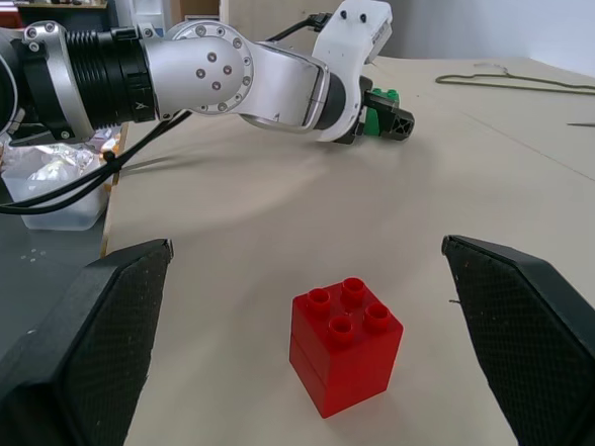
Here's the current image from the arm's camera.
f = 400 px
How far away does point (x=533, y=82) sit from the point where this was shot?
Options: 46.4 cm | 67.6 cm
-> 67.6 cm
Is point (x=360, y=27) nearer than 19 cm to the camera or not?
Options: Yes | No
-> No
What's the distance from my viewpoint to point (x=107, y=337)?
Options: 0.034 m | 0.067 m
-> 0.067 m
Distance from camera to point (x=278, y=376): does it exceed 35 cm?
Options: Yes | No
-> No
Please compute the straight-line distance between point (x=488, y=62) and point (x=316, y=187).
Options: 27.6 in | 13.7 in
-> 27.6 in
